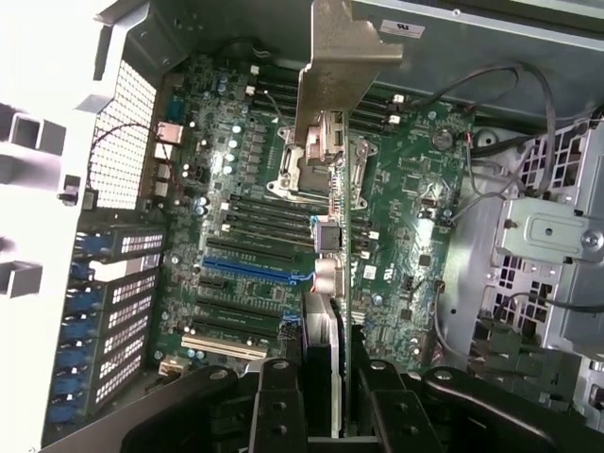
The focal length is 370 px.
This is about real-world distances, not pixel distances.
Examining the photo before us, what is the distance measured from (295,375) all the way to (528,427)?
5.6cm

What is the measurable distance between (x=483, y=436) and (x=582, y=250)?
288 mm

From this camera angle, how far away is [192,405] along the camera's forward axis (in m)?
0.088

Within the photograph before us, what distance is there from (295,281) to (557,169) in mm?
265

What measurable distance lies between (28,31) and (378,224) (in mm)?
426

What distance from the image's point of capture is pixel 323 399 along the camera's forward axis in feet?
0.381

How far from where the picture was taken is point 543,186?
1.009 feet

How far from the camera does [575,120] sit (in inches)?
13.99

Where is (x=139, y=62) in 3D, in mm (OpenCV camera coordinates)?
(-128, -133, 291)

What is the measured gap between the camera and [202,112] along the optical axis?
1.237 ft

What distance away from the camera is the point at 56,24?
39.4 cm

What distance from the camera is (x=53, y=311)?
9.12 inches

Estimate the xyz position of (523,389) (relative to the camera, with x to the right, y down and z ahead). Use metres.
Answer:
(0.187, 0.133, 0.309)

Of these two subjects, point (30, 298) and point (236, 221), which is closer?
point (236, 221)

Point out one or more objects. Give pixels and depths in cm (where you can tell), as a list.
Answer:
- green motherboard (407,198): 38.0 cm
- bracket (343,65)
- gpu (332,240): 14.1 cm

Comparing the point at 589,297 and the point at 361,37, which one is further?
the point at 589,297

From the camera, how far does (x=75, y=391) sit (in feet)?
0.884

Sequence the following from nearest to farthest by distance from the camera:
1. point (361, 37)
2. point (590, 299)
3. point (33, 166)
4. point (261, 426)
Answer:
point (261, 426)
point (361, 37)
point (590, 299)
point (33, 166)
